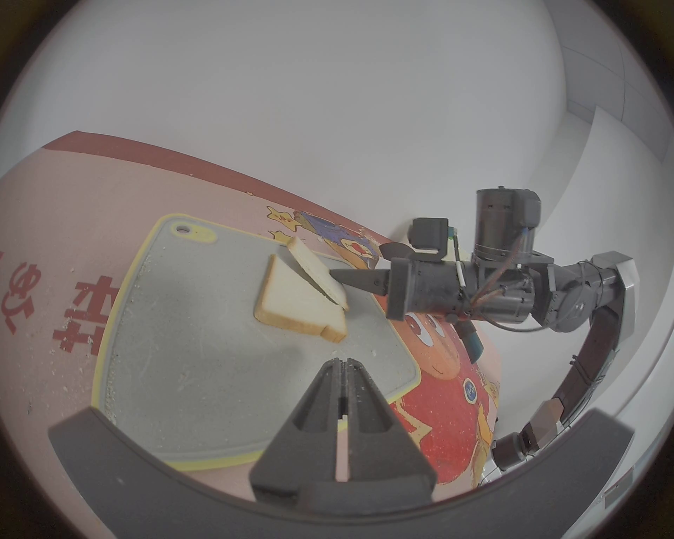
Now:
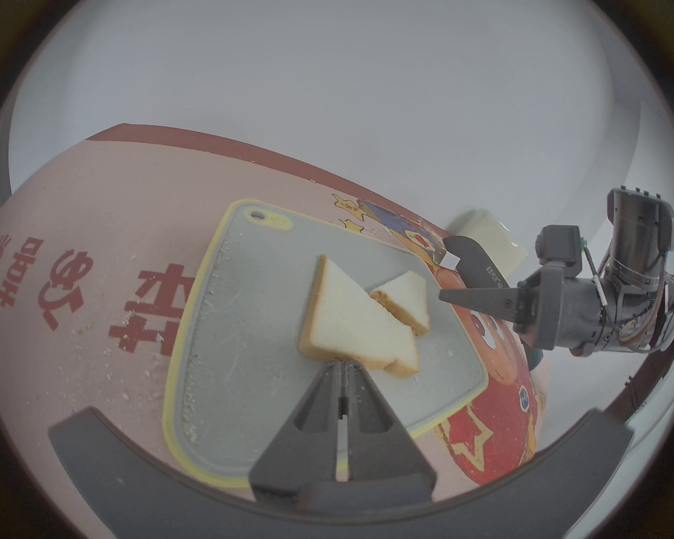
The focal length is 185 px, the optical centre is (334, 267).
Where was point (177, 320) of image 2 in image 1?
moved
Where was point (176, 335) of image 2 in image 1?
moved
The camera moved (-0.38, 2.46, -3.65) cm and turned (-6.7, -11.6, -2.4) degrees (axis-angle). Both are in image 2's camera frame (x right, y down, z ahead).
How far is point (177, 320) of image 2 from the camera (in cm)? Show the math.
Same point in image 1: it moved, so can't triangulate
Estimated depth ≈ 7.1 cm
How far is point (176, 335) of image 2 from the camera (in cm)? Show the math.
Same point in image 1: it moved, so can't triangulate
Estimated depth ≈ 6.7 cm
